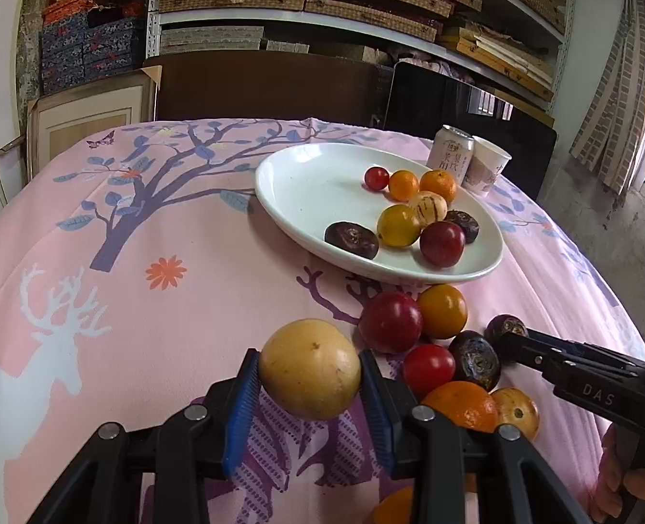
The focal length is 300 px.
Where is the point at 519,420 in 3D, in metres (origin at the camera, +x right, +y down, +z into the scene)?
(0.115, 0.087, 0.123)

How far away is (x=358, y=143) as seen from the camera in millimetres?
489

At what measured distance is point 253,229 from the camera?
0.819 ft

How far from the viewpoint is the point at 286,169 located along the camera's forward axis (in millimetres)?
310

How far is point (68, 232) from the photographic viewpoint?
205mm

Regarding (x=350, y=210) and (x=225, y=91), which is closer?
(x=350, y=210)

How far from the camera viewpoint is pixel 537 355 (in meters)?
0.15

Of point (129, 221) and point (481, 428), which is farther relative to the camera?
point (129, 221)

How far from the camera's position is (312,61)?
3.010ft

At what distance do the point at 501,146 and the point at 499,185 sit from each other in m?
0.89

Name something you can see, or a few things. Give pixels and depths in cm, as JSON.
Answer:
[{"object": "pale yellow round fruit", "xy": [309, 369], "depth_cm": 9.6}, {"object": "large orange", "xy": [459, 411], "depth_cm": 11.6}, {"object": "white oval plate", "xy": [307, 193], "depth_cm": 30.5}, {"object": "dark fruit", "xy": [475, 360], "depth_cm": 16.2}, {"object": "small tomato", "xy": [429, 369], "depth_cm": 14.9}, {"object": "red plum", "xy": [390, 322], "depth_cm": 16.1}]

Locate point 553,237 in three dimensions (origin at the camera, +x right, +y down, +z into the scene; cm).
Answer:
(36.0, -4.5, 35.5)

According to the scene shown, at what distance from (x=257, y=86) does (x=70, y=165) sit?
811 millimetres

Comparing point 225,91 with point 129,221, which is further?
point 225,91

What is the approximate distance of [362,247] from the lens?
0.21 meters

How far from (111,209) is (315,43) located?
3.798ft

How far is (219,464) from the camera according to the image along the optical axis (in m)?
0.06

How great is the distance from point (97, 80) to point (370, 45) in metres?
1.11
